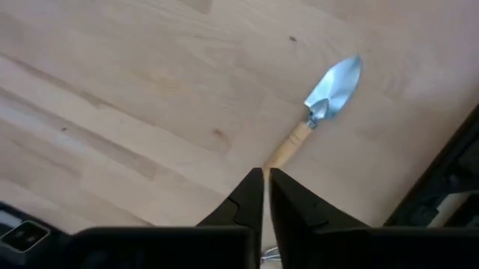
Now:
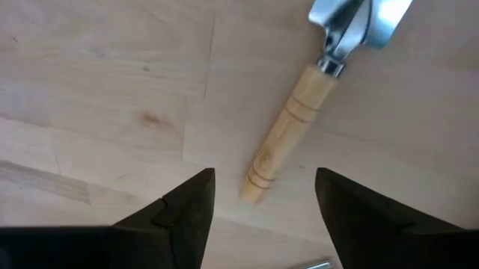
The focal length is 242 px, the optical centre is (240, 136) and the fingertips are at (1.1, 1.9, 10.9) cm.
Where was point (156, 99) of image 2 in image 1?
[225, 123]
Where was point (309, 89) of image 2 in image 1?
[300, 131]
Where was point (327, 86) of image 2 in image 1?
[307, 131]
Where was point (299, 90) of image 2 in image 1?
[296, 131]
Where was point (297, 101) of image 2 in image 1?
[295, 136]
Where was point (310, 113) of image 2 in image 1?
[299, 142]
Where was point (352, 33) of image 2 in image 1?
[321, 112]
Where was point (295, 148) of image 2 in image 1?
[289, 159]
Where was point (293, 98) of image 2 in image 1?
[293, 134]
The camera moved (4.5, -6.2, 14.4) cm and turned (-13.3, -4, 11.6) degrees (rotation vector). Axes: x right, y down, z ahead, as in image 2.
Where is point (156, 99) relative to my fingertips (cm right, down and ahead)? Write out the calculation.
In image 1: (225, 123)
Lens distortion: small
Corrected for the turn = (225, 123) rotated by (13.3, 4, -11.6) degrees = (233, 67)
Parallax in x = 233 - 156 = 77 px
Pixels from centre = 233 - 240 = -7 px
Depth = (focal length * move right - pixels from centre * move ahead) / parallax = (242 * 4.5 - (-7) * 14.4) / 77 = (1089 - (-100.8)) / 77 = 1189.8 / 77 = 15.5 cm
Right of the camera = (x - centre x) * depth / focal length = (156 - 240) * 15.5 / 242 = -5.4 cm
Down from the camera = (y - centre y) * depth / focal length = (99 - 136) * 15.5 / 242 = -2.4 cm
From the fingertips = (right, down, depth) - fingertips = (-5.4, -2.4, 15.5) - (1.1, 1.9, 10.9) = (-6.5, -4.3, 4.6) cm
If I closed now, would that point be between the fingertips? no
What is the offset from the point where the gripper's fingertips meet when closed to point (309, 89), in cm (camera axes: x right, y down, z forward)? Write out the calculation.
In image 1: (300, 131)
Lens distortion: small
Corrected for the turn = (300, 131) rotated by (13.3, 4, -11.6) degrees = (313, 58)
Parallax in y = 58 - 89 = -31 px
Pixels from centre = 58 - 136 = -78 px
Depth = (focal length * move down - pixels from centre * move ahead) / parallax = (242 * (-6.2) - (-78) * 14.4) / (-31) = (-1500.4 - (-1123.2)) / (-31) = -377.2 / (-31) = 12.2 cm
Right of the camera = (x - centre x) * depth / focal length = (309 - 240) * 12.2 / 242 = 3.5 cm
Down from the camera = (y - centre y) * depth / focal length = (89 - 136) * 12.2 / 242 = -2.4 cm
From the fingertips = (right, down, depth) - fingertips = (3.5, -2.4, 12.2) - (1.1, 1.9, 10.9) = (2.4, -4.3, 1.3) cm
If I closed now, would that point be between the fingertips? no
